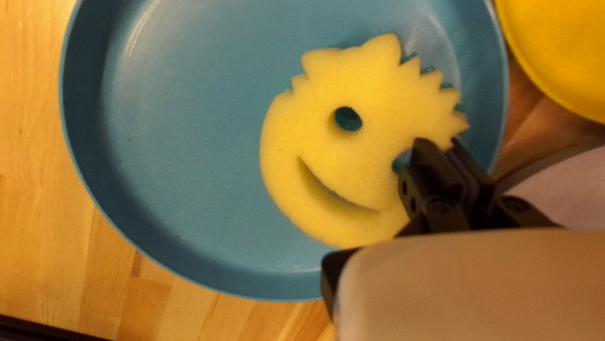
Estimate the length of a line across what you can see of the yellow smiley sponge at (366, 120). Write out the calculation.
True size ≈ 9.4 cm
Edge pixels: (297, 226), (405, 61)
Apparent size = √((405 - 297)² + (226 - 61)²) = 197 px
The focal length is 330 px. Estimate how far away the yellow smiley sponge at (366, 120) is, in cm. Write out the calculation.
Distance = focal length × true size / apparent size = 330 × 9.4 / 197 = 15.7 cm
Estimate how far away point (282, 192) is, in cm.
17.0
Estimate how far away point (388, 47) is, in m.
0.141
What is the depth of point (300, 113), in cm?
15.7
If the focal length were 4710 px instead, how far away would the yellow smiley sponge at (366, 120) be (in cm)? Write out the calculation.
Distance = focal length × true size / apparent size = 4710 × 9.4 / 197 = 224.7 cm
